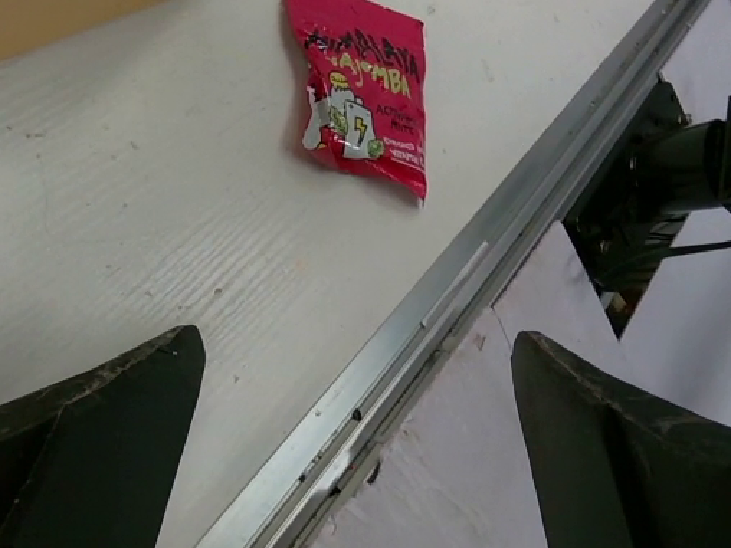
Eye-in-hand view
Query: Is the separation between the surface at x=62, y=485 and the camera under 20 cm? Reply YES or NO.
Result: YES
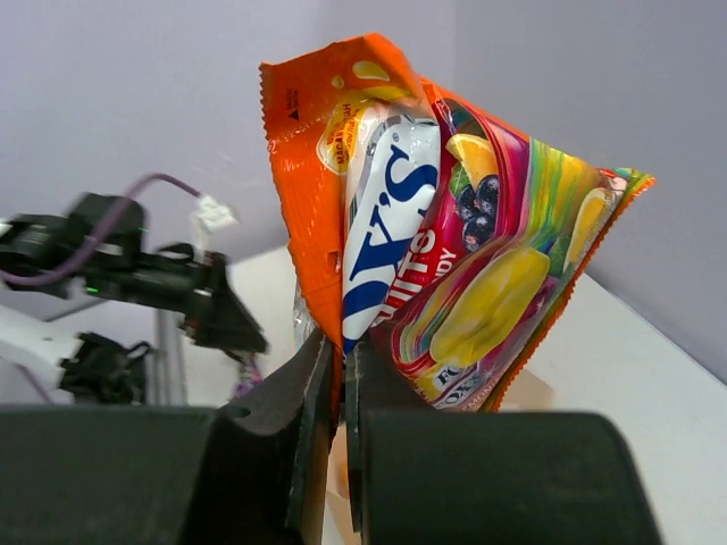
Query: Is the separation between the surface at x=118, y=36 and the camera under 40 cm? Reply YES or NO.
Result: NO
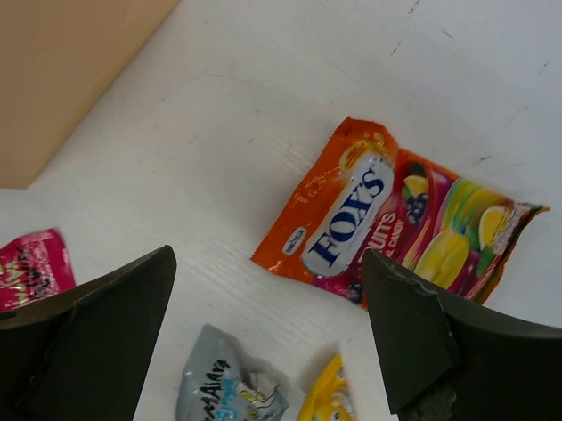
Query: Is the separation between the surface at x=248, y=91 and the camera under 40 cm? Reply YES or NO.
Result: YES
